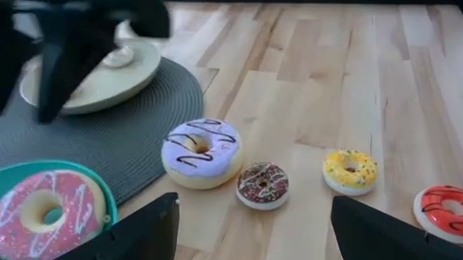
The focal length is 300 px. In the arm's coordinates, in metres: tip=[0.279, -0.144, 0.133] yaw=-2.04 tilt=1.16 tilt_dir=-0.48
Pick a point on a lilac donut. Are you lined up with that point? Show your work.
Lilac donut: pixel (213, 150)
Spot straight below the gripper: below the image
Offset right in the image ≈ -0.026 m
Offset up in the image ≈ 0.144 m
Image right, in the arm's axes = (cos(yaw), sin(yaw)) = (cos(-2.04), sin(-2.04)) = (-0.452, -0.892)
Image up, in the arm's axes = (-sin(yaw), cos(yaw)) = (0.892, -0.452)
Move = offset right * image right + offset up * image up = -0.026 * (-0.452, -0.892) + 0.144 * (0.892, -0.452) = (0.140, -0.042) m
New position = tip + move = (0.279, -0.144) + (0.140, -0.042) = (0.419, -0.186) m
Length of the move = sqrt(0.140^2 + (-0.042)^2) = 0.146 m
Lined up (within 0.02 m)? 0.146 >= 0.02, so no
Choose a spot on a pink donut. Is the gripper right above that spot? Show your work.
Pink donut: pixel (31, 241)
Spot straight below the gripper: below the image
Offset right in the image ≈ -0.156 m
Offset up in the image ≈ 0.050 m
Image right, in the arm's axes = (cos(yaw), sin(yaw)) = (cos(-2.04), sin(-2.04)) = (-0.452, -0.892)
Image up, in the arm's axes = (-sin(yaw), cos(yaw)) = (0.892, -0.452)
Move = offset right * image right + offset up * image up = -0.156 * (-0.452, -0.892) + 0.050 * (0.892, -0.452) = (0.115, 0.117) m
New position = tip + move = (0.279, -0.144) + (0.115, 0.117) = (0.394, -0.027) m
Length of the move = sqrt(0.115^2 + 0.117^2) = 0.164 m
Lined up (within 0.02 m)? 0.164 >= 0.02, so no
